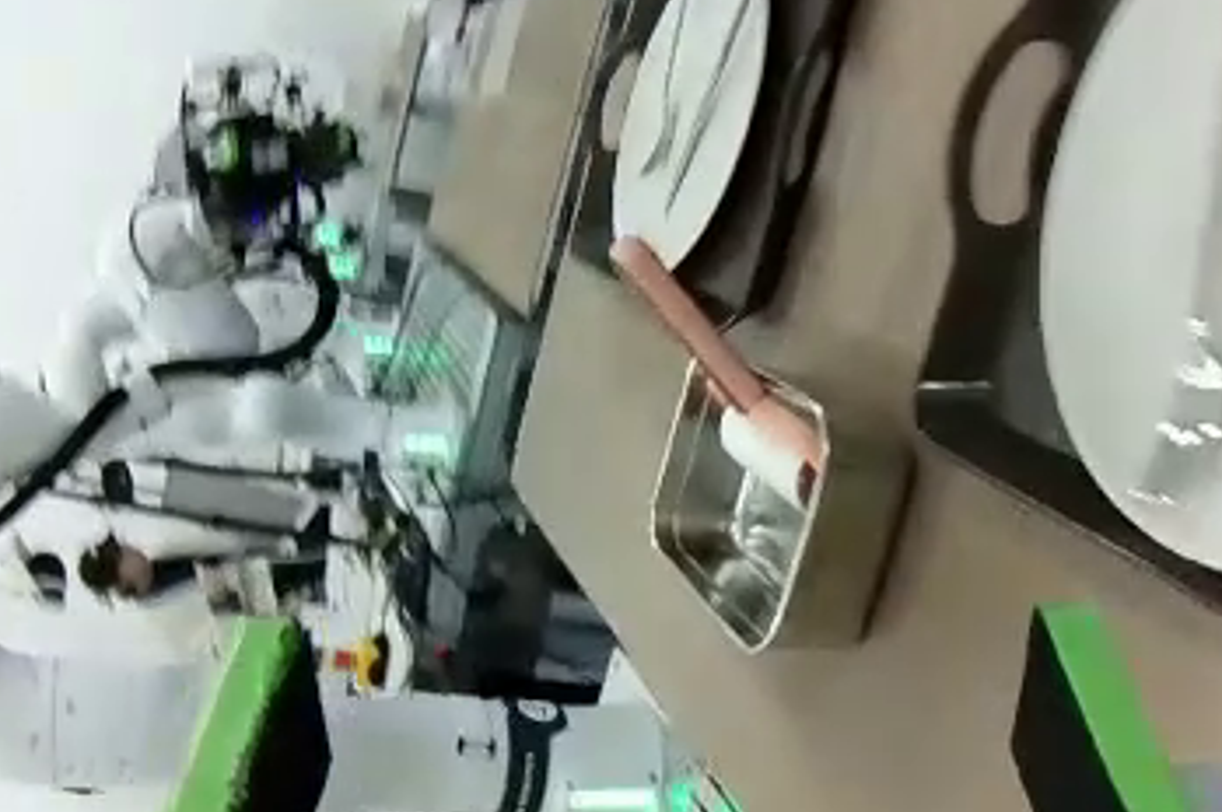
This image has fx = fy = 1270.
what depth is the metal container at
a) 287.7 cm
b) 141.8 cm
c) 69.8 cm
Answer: c
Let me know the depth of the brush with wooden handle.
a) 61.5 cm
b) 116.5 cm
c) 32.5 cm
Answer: a
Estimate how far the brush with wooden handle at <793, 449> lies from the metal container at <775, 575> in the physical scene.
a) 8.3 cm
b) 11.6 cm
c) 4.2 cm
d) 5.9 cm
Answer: b
